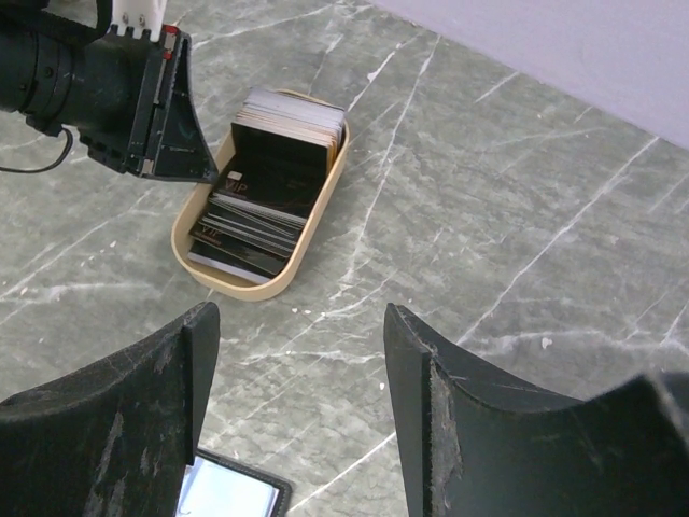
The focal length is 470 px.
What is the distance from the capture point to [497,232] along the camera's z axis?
16.93 inches

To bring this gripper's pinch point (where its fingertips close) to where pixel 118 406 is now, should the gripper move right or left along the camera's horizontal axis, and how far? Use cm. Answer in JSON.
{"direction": "left", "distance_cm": 2.3}

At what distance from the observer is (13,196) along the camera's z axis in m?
0.416

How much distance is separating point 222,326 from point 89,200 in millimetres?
178

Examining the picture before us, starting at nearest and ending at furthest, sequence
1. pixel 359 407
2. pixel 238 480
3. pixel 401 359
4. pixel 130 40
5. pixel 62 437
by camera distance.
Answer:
pixel 62 437
pixel 401 359
pixel 130 40
pixel 238 480
pixel 359 407

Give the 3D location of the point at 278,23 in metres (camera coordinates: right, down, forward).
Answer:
(-0.074, -0.260, 0.509)

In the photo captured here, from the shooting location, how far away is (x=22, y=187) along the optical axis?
0.420 m

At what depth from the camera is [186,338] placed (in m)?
0.116

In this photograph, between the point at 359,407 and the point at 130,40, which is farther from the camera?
the point at 359,407

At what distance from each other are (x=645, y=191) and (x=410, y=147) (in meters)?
0.225

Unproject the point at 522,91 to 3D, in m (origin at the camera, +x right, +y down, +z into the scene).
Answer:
(0.183, -0.173, 0.491)

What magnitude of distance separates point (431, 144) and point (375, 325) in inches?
7.48

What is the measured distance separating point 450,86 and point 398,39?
0.267ft

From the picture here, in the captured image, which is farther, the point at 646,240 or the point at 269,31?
the point at 269,31

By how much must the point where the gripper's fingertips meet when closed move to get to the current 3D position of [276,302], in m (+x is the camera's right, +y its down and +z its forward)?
(-0.044, 0.019, 0.245)

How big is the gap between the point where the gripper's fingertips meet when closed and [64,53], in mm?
218

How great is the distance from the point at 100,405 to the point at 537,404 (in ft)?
0.215

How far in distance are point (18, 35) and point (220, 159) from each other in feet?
0.640

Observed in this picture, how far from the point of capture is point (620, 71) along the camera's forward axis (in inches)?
17.71

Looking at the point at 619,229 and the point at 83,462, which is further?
the point at 619,229

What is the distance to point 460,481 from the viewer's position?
0.072 metres

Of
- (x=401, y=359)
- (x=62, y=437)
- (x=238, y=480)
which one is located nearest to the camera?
(x=62, y=437)

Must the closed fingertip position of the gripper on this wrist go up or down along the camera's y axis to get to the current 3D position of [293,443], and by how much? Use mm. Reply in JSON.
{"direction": "down", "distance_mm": 123}

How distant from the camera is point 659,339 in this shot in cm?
40.2

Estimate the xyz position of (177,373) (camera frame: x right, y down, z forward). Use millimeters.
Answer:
(-39, 27, 107)

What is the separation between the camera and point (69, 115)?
0.266 m

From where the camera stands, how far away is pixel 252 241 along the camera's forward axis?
0.388m
